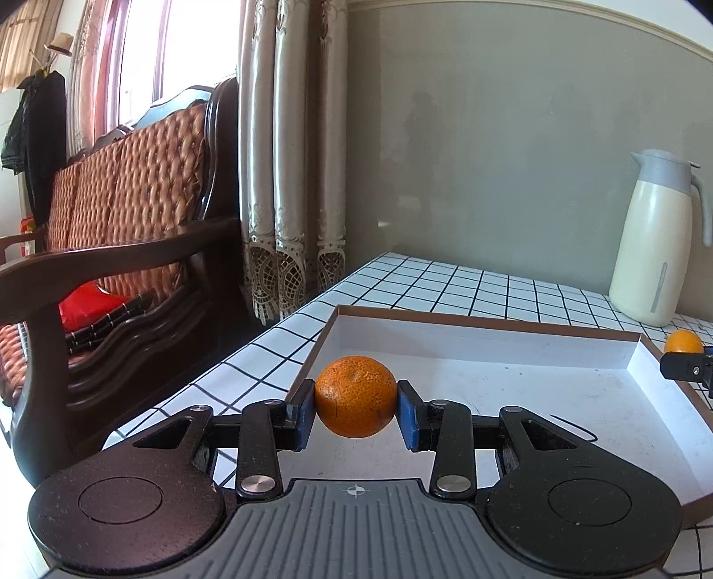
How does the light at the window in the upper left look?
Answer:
Very bright and washed out
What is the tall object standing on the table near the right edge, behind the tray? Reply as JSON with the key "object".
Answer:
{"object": "cream jug with a grey top and handle"}
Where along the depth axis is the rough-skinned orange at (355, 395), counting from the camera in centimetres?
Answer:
approx. 13.1cm
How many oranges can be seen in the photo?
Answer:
There are two oranges.
